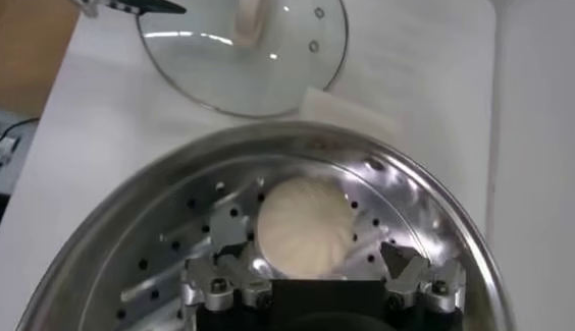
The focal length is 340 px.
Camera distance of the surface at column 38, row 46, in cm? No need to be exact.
112
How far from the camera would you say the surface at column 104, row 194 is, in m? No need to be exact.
0.39
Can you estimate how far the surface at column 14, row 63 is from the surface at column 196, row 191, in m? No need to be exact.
1.19
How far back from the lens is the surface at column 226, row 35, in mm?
450
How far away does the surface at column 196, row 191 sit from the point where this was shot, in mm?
268
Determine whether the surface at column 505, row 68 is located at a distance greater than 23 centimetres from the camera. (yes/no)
Yes.
